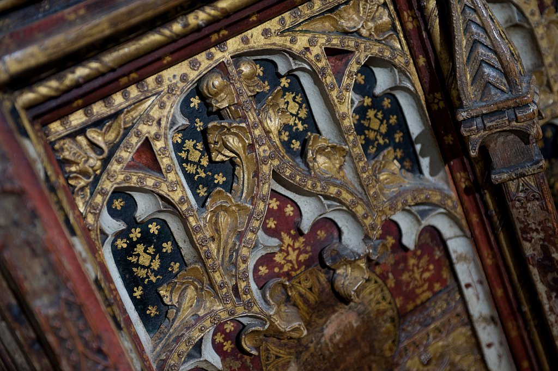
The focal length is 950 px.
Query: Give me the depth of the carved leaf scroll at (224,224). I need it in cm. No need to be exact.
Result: 102 centimetres
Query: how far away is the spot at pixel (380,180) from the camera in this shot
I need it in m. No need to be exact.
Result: 1.13 metres
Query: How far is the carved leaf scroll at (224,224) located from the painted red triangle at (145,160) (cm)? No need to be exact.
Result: 11 centimetres
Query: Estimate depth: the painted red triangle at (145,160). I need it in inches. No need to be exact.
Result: 38 inches
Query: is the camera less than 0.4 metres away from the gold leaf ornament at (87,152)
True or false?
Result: false
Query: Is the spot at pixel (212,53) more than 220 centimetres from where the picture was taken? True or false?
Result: false
